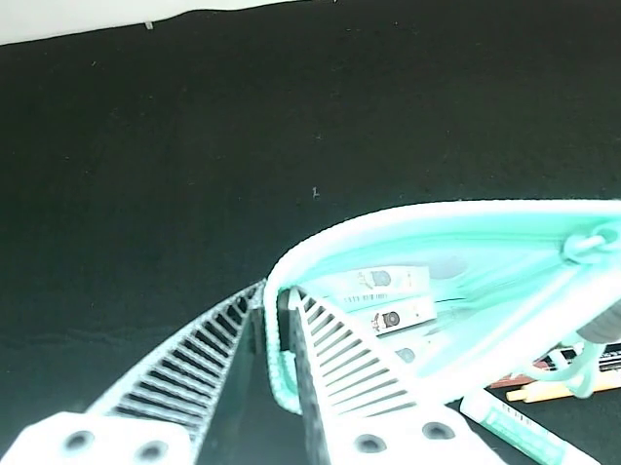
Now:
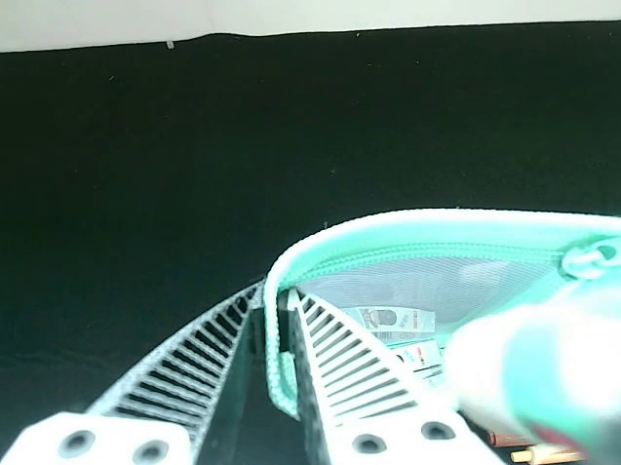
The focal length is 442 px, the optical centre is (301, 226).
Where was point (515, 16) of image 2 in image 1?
out of view
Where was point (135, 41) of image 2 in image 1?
[114, 24]
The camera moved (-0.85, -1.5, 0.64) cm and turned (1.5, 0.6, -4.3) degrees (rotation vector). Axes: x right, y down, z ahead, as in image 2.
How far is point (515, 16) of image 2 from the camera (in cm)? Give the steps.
In image 1: out of view, so can't triangulate
Estimated depth: about 32.4 cm
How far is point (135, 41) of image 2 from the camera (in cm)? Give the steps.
In image 1: (114, 24)
Lens distortion: small
Without the rotation = (114, 24) rotated by (-1.5, -0.6, 4.3) degrees = (126, 24)
Parallax in y = 24 - 41 = -17 px
Pixels from centre = 24 - 226 = -202 px
Depth = (focal length * move down - pixels from centre * move ahead) / parallax = (442 * (-1.5) - (-202) * 0.64) / (-17) = (-663 - (-129.28)) / (-17) = -533.72 / (-17) = 31.4 cm
